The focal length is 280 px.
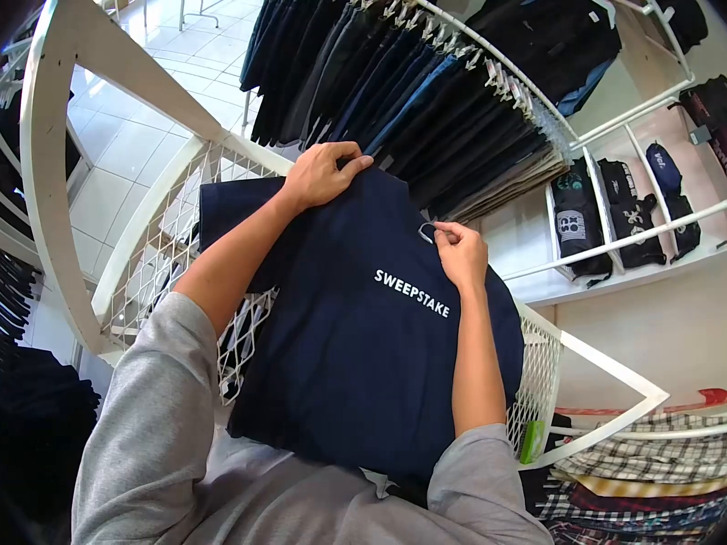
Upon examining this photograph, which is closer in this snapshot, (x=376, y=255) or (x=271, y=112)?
(x=376, y=255)

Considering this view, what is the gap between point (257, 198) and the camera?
15.52 inches

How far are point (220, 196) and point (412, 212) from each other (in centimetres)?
31.0

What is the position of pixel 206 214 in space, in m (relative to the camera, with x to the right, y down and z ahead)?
(-0.213, -0.077, 0.329)

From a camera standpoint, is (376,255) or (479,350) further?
(376,255)

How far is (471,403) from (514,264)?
167.1 centimetres

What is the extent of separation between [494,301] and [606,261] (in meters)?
0.967

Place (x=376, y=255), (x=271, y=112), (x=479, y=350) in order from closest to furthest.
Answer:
(x=479, y=350) < (x=376, y=255) < (x=271, y=112)

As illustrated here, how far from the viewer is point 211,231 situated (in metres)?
0.346

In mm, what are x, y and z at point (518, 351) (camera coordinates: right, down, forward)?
(325, 169, 509)

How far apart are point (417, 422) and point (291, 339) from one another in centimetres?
23.6

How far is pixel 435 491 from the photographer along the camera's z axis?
0.282m

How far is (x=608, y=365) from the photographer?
0.433m

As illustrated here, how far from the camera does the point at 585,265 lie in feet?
3.271

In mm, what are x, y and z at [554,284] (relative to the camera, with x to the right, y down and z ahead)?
(1088, 71, 1334)

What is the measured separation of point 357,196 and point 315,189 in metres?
0.077

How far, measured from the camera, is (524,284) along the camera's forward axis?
149.9 cm

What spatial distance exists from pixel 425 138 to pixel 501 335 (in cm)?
96.8

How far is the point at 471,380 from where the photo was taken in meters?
0.364

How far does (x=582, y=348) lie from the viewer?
1.733 ft

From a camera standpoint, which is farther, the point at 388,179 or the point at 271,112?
the point at 271,112

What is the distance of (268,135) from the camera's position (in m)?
1.251

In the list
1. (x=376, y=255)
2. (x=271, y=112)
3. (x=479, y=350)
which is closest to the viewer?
(x=479, y=350)
